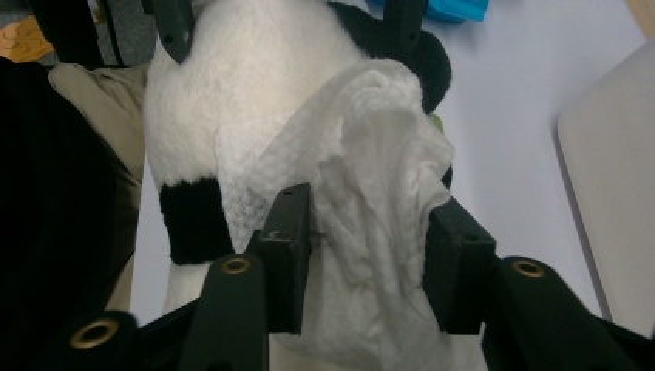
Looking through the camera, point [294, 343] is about 0.094 m away.
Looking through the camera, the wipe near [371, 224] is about 0.088 m away.
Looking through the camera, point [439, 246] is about 0.077 m away.
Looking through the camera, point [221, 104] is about 0.118 m away.
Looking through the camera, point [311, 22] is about 0.123 m away.
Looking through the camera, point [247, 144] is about 0.098 m away.
